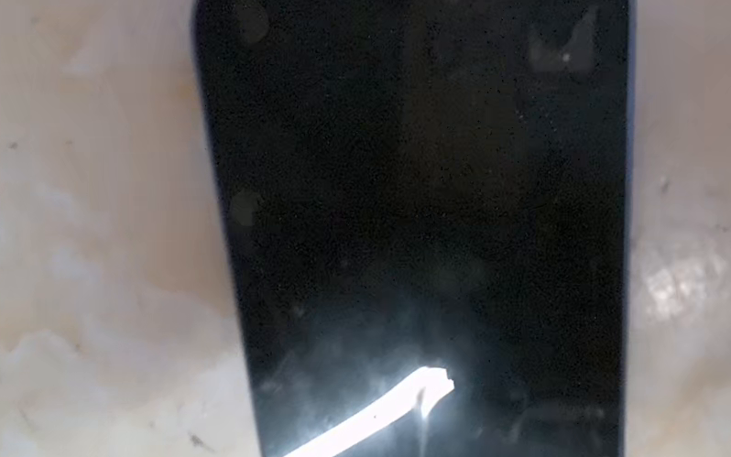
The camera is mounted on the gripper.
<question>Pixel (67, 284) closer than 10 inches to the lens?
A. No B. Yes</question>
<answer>B</answer>
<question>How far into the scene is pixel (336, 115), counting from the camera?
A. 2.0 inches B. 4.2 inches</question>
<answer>B</answer>
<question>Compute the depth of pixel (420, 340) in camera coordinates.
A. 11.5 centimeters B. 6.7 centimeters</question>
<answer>A</answer>
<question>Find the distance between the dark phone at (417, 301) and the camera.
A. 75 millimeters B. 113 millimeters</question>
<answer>B</answer>
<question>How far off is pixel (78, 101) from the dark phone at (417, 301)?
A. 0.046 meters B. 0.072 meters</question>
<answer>B</answer>
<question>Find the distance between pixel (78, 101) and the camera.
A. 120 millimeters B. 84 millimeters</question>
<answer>A</answer>
